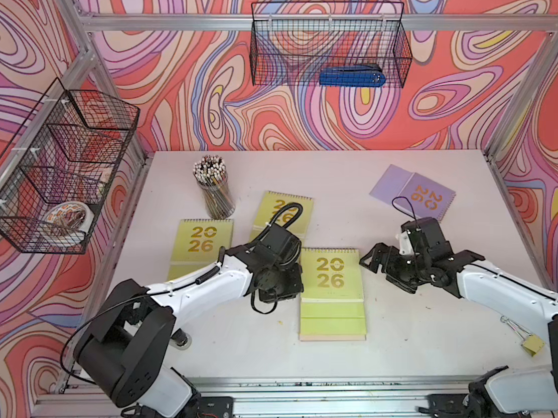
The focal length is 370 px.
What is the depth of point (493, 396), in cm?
63.5
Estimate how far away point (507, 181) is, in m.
1.21
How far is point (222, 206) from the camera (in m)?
1.02
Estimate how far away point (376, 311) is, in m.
0.90
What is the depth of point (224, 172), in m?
0.95
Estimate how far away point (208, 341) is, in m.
0.85
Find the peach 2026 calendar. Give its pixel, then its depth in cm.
(304, 338), 84.9 cm
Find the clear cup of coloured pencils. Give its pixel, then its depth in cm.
(211, 172), 92.7 cm
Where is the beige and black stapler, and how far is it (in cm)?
(178, 339), 81.4 cm
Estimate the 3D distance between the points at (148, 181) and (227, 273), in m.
0.71
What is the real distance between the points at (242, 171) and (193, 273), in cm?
73.0
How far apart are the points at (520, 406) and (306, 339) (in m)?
0.42
